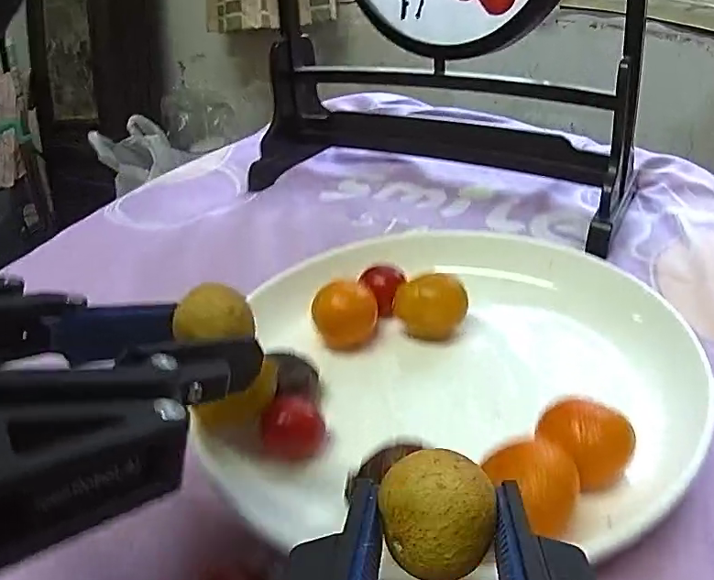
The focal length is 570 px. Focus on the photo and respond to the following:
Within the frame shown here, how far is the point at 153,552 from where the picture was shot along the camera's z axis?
0.222 meters

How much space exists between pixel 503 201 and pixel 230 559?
1.200 ft

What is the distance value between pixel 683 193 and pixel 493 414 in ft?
1.124

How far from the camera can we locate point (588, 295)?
31.7 centimetres

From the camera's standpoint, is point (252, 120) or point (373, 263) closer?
point (373, 263)

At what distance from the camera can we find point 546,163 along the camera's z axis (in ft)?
1.513

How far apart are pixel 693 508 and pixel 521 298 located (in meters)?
0.168

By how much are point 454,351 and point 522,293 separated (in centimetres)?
6.5

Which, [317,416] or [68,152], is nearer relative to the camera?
[317,416]

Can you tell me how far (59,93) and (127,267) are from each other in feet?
5.039

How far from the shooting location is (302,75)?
56.2 cm

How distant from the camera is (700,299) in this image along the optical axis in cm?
33.0

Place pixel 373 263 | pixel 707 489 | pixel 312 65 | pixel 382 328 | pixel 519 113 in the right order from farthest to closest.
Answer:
pixel 519 113
pixel 312 65
pixel 373 263
pixel 382 328
pixel 707 489

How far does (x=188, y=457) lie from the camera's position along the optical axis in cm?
26.9

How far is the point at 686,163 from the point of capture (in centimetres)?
50.5

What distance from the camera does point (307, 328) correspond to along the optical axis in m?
0.338

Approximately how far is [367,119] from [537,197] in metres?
0.191

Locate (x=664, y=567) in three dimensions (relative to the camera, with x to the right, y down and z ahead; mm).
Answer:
(123, 112, 185)

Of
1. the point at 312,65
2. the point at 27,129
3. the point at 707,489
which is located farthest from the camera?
the point at 27,129

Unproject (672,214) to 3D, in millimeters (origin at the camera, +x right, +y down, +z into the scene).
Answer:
(268, -71, 431)

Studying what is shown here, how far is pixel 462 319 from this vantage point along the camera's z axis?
0.310 m

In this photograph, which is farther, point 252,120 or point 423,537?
point 252,120

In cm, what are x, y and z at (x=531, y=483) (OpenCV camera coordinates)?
(6.0, 6.7, 18.1)
